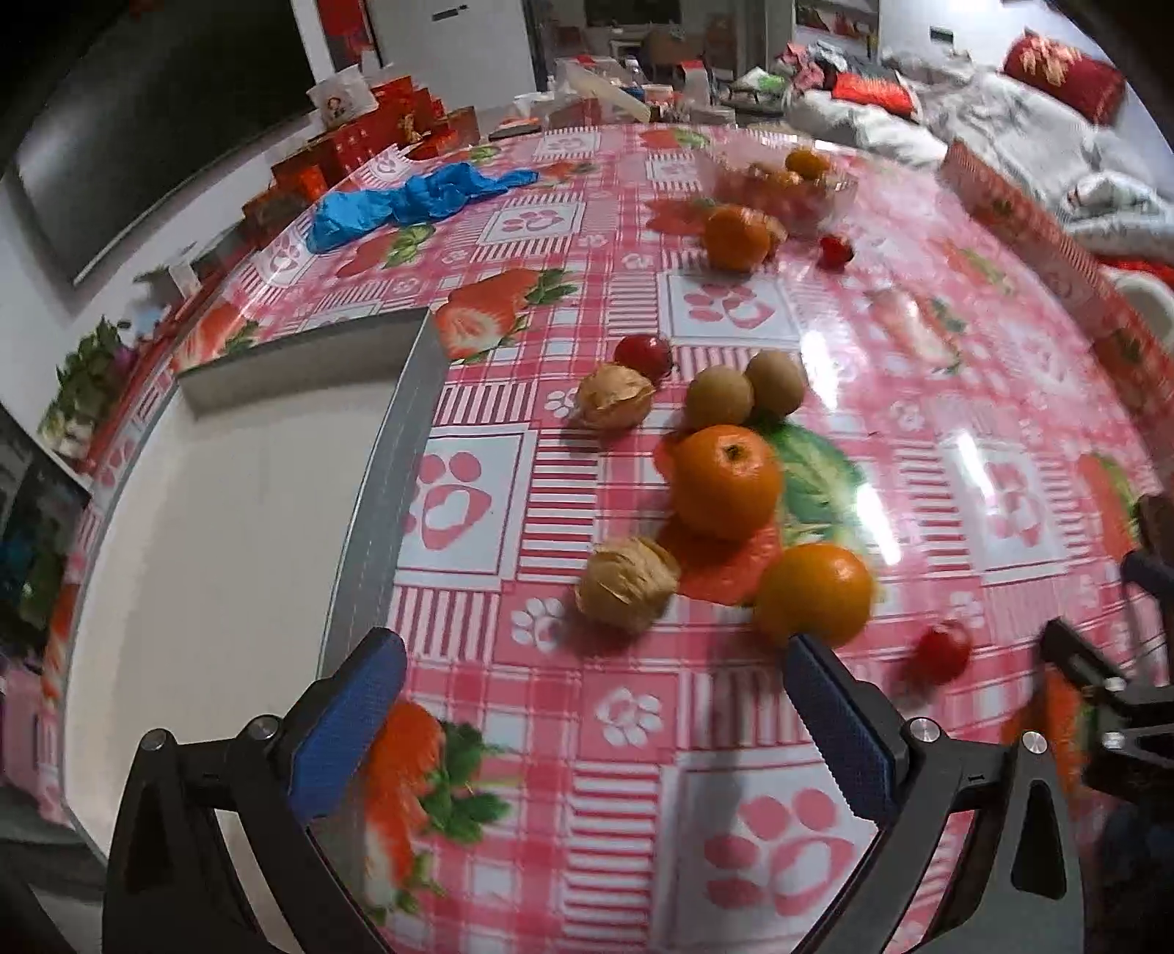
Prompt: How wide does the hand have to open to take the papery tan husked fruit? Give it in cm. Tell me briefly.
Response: Best guess: 2.6 centimetres.

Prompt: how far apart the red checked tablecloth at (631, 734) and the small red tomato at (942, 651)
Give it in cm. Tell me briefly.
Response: They're about 10.2 centimetres apart.

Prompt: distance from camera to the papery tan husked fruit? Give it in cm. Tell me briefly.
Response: 12.2 centimetres from the camera.

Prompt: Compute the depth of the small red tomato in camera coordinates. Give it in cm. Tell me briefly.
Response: Estimated at 10.5 centimetres.

